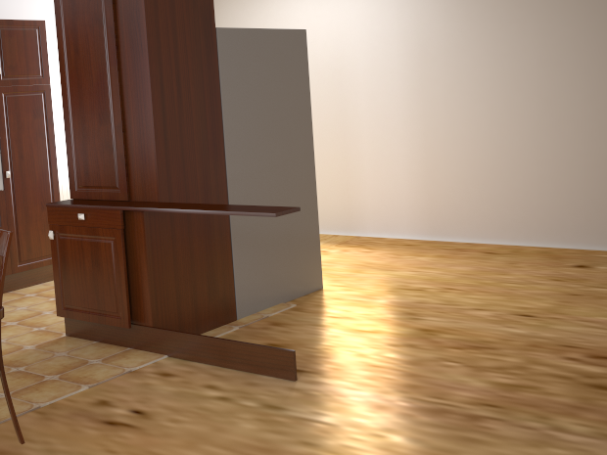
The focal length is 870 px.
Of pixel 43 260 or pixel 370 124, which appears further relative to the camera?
pixel 370 124

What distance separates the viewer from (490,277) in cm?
602

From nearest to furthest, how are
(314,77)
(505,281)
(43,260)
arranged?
(505,281), (43,260), (314,77)

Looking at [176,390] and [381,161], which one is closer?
[176,390]

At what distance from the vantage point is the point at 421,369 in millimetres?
4224

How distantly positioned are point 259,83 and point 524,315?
2.07 metres

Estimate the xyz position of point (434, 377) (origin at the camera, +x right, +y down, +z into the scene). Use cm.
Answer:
(60, 68, 411)

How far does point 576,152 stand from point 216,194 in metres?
3.09

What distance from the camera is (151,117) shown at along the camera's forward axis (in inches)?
181

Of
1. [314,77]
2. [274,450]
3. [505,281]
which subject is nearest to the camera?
[274,450]

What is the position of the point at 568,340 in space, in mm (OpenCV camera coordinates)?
(1338, 563, 4555)

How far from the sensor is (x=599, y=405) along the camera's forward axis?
367cm

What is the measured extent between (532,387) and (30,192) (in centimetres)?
410

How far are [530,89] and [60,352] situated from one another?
412 centimetres

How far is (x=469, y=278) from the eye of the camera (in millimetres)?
6032

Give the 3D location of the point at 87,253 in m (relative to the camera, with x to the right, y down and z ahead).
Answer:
(-1.20, 0.15, 4.80)

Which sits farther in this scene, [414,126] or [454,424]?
[414,126]

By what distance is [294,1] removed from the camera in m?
7.96

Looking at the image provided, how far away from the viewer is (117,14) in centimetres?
463

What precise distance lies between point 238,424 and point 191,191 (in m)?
1.62

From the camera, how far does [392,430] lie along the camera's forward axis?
3527 millimetres

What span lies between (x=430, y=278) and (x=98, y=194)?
2.42 meters

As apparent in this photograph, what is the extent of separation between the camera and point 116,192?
15.8 ft
